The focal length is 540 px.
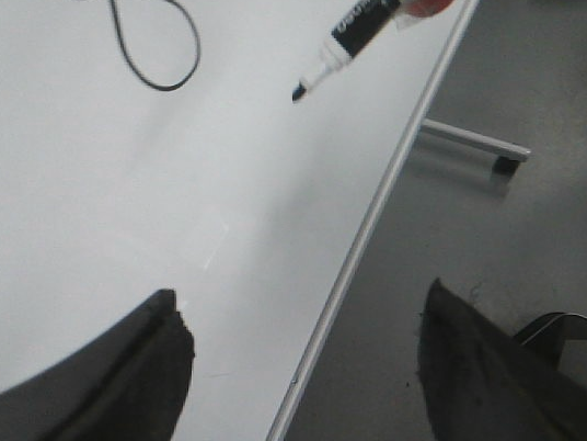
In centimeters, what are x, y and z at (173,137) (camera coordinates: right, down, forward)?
(-7.8, -5.4, 35.1)

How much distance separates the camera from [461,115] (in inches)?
52.41

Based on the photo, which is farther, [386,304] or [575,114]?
[575,114]

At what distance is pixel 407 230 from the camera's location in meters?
1.234

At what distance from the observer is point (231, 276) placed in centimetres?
39.2

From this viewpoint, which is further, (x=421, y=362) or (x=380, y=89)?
(x=380, y=89)

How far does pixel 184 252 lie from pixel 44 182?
0.326 feet

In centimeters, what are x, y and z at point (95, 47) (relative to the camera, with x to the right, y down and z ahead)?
(-11.4, -10.0, 31.3)

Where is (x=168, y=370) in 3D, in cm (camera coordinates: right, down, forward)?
(-2.3, 2.7, 10.0)

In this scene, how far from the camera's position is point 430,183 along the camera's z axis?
127.1 centimetres

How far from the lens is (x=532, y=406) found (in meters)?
0.073

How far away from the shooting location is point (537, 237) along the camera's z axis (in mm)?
1186

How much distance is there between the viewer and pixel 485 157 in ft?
4.191

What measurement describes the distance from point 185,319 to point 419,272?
0.898m

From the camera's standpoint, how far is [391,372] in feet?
3.669

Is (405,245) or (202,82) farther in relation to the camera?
(405,245)

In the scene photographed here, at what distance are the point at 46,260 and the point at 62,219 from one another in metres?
0.024

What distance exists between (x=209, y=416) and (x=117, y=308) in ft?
0.362

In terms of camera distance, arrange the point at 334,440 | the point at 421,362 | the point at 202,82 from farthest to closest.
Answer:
the point at 334,440 → the point at 202,82 → the point at 421,362

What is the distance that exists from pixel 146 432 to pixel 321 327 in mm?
373

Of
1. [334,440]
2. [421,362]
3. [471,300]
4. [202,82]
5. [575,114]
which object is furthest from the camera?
[575,114]

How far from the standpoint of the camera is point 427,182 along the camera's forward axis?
50.11 inches

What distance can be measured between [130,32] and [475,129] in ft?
3.713
